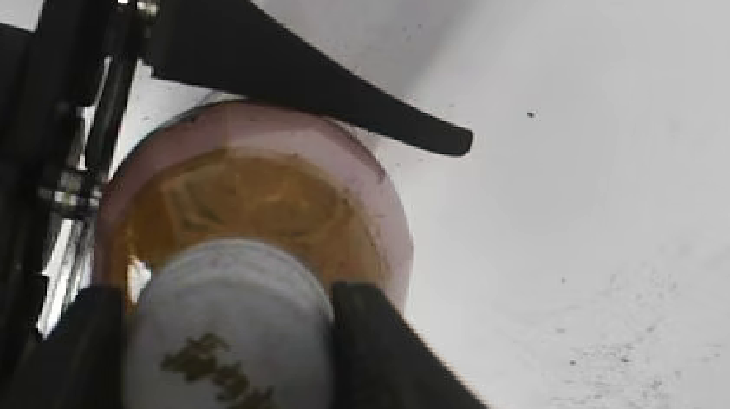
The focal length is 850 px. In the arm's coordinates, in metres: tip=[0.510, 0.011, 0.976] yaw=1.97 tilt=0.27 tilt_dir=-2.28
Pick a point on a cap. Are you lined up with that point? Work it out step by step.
Cap: at (222, 359)
Spot straight below the gripper: (231, 350)
Error right in the image ≈ 0.000 m
Error up in the image ≈ 0.002 m
Image right, in the arm's axes = (cos(yaw), sin(yaw)) = (cos(1.97), sin(1.97)) = (-0.389, 0.921)
Image up, in the arm's axes = (-sin(yaw), cos(yaw)) = (-0.921, -0.389)
Move = error right × image right + error up × image up = 0.000 × (-0.389, 0.921) + 0.002 × (-0.921, -0.389) = (-0.002, -0.001) m
New position = tip + move = (0.510, 0.011) + (-0.002, -0.001) = (0.508, 0.010) m
Distance to move = √((-0.002)² + (-0.001)²) = 0.002 m
Lined up (within 0.02 m)? 0.002 < 0.02, so yes
